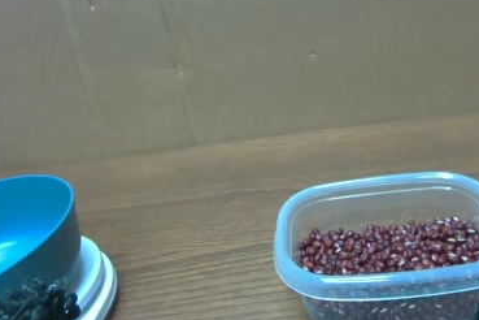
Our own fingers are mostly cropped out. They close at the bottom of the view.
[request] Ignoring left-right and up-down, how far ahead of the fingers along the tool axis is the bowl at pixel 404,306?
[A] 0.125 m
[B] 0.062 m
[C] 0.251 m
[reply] A
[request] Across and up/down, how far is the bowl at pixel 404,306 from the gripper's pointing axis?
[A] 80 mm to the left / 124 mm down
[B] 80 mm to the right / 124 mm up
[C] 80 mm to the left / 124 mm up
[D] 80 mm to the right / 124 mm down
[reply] D
